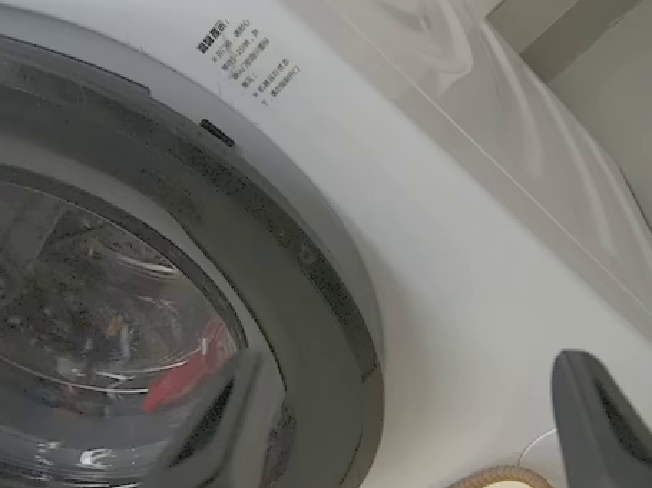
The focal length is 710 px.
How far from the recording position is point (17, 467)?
0.588m

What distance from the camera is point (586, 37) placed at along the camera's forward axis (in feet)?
3.422

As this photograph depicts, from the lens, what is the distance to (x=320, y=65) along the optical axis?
14.01 inches

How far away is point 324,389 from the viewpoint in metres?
0.434

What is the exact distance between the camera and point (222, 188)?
34.9 cm

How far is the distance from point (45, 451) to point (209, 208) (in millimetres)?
348

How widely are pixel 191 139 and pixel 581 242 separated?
0.893 ft

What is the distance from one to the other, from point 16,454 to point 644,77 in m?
0.839

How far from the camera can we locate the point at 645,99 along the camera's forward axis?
865 mm

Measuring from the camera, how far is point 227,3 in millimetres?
343

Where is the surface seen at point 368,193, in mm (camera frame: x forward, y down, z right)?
(401, -28, 25)

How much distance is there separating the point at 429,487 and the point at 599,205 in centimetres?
28.1

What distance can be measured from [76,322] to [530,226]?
0.371m

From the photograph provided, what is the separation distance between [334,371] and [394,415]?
0.380ft

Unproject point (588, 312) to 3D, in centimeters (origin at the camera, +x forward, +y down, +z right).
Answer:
(44.2, 4.5, 17.1)

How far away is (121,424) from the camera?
61.8 centimetres

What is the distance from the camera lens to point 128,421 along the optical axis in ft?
2.036

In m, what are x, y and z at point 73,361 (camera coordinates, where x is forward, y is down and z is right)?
(0.610, 0.101, -0.214)
